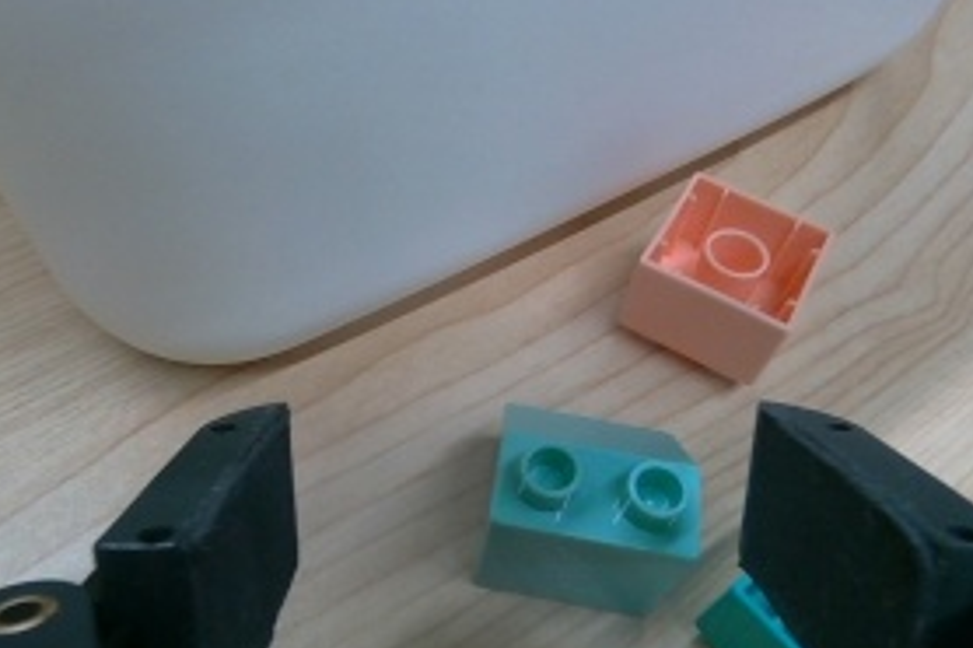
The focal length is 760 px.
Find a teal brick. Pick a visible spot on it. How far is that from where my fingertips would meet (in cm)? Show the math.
Where the fingertips would meet: pixel (513, 465), depth ≈ 11.4 cm
Teal brick: pixel (593, 506), depth ≈ 11.5 cm
Ahead = object depth - fingertip depth = 11.5 - 11.4 = 0.1 cm
Right of the fingertips ≈ 1.2 cm
Down from the fingertips ≈ 0.6 cm
Total distance = √(ahead² + right² + down²) = √(0.1² + 1.2² + 0.6²) = 1.3 cm
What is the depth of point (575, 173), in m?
0.16
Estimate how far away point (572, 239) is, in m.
0.18
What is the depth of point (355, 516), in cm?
14.3
